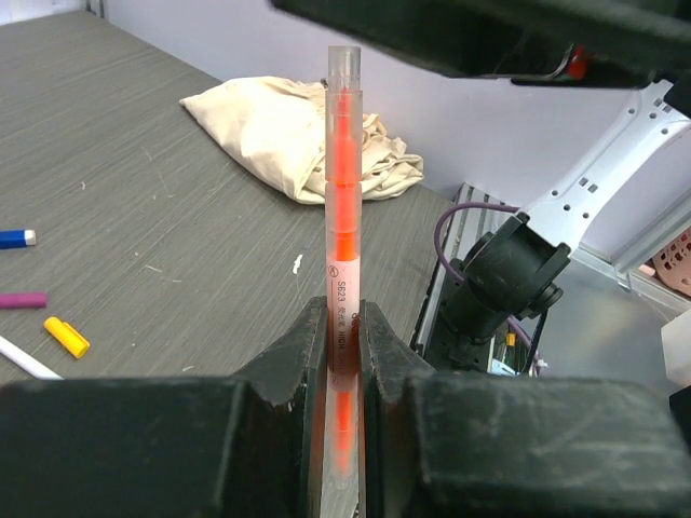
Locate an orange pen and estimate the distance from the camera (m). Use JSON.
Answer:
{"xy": [343, 205], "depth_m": 0.114}

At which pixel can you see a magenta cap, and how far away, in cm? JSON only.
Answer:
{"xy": [22, 300], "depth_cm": 34.4}

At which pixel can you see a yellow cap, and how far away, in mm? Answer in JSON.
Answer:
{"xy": [67, 337], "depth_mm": 336}

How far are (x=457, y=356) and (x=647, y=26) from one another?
40.8cm

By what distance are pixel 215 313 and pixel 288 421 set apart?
37.0 centimetres

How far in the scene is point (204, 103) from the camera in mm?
596

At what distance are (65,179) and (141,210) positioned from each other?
8.8 centimetres

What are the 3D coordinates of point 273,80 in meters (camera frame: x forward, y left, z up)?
(0.647, 0.111, 0.277)

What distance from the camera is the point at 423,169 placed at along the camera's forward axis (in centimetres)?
74.1

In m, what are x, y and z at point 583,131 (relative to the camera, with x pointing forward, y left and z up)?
(0.619, -0.351, 0.192)

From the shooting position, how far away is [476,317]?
0.449 meters

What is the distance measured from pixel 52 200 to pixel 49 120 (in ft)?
0.466

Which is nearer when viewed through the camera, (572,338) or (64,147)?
(64,147)

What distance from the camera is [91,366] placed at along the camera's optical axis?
33.7 centimetres

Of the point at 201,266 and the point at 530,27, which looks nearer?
the point at 530,27

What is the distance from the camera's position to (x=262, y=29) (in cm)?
67.6

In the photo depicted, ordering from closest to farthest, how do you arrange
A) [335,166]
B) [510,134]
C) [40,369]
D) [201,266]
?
[335,166] < [40,369] < [201,266] < [510,134]

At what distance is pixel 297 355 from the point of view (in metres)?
0.094

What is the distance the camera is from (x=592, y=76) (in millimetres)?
125

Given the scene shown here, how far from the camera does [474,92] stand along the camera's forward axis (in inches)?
25.00
